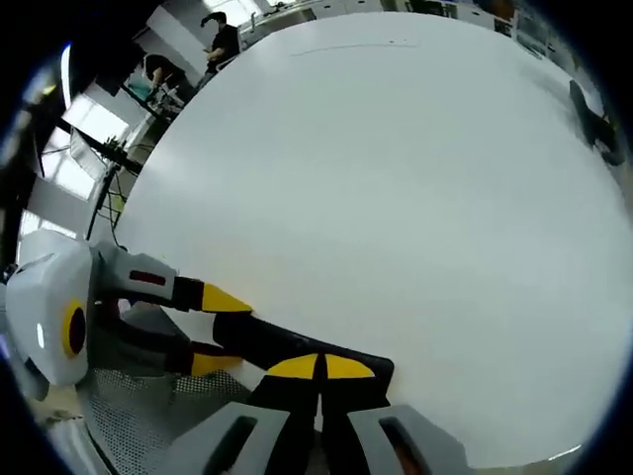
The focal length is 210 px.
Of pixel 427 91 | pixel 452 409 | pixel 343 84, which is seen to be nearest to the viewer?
pixel 452 409

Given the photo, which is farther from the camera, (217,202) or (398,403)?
(217,202)

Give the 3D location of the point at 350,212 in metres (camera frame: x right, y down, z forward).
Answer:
(0.026, -0.033, 0.162)

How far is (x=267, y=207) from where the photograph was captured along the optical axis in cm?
19.3

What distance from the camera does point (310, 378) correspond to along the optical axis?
0.251 ft

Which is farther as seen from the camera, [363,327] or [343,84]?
[343,84]

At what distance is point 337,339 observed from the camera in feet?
0.46

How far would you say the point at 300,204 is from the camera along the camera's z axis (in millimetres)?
181

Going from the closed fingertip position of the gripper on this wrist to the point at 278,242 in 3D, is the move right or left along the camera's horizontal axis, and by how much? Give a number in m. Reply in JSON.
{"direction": "left", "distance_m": 0.045}

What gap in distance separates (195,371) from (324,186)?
0.613 feet

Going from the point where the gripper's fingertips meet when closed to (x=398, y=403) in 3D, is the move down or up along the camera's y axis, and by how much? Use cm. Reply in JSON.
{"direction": "down", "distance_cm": 4.9}

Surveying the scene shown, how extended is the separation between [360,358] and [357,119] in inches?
8.81

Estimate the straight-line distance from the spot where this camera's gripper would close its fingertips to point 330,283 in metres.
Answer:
0.04

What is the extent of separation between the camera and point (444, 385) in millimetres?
103

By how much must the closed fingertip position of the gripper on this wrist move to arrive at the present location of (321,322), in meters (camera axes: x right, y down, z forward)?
(-0.008, -0.006, 0.019)

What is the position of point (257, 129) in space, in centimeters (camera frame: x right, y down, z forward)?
(-8.4, -17.4, 24.4)

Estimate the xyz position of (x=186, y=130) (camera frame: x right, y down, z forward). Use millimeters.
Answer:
(-329, -310, 375)

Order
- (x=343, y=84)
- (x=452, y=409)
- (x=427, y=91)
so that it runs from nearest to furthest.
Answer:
(x=452, y=409) < (x=427, y=91) < (x=343, y=84)

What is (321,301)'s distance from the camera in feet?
0.49

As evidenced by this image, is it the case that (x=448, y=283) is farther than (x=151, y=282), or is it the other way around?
(x=448, y=283)

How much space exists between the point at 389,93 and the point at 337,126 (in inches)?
3.38

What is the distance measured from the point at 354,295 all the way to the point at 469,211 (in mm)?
111

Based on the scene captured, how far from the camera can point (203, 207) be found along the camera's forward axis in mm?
235

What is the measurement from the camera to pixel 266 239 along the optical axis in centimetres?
18.3

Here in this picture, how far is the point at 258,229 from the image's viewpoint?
19.0 centimetres

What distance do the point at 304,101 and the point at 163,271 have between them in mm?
265

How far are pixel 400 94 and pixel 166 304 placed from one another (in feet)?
1.01
